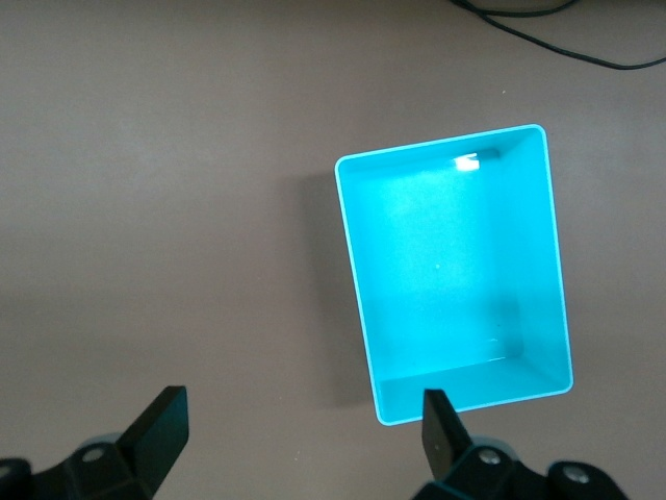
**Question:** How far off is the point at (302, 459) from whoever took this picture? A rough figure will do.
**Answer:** About 586 millimetres

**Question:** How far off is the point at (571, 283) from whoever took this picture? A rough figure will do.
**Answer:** About 569 millimetres

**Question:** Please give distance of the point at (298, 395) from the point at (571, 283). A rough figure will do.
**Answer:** About 422 millimetres

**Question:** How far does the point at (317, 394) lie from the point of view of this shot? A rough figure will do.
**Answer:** About 577 millimetres

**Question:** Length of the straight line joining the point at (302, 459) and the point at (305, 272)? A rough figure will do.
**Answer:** About 278 millimetres

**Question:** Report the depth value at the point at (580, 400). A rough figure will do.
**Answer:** About 587 millimetres

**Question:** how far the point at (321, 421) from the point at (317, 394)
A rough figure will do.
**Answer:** About 41 millimetres

